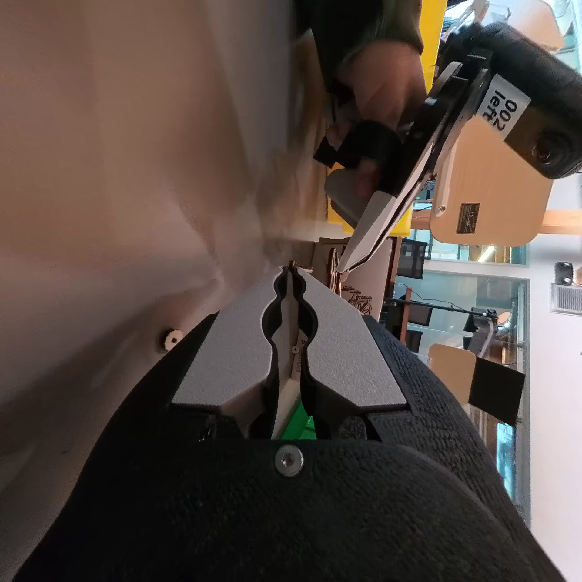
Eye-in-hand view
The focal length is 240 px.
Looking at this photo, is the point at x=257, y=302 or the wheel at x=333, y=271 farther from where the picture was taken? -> wheel at x=333, y=271
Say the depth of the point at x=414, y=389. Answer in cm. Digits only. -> 6.8
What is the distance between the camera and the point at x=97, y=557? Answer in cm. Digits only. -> 3.9
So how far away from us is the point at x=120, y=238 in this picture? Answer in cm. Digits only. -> 9.3
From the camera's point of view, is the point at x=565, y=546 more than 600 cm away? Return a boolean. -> False
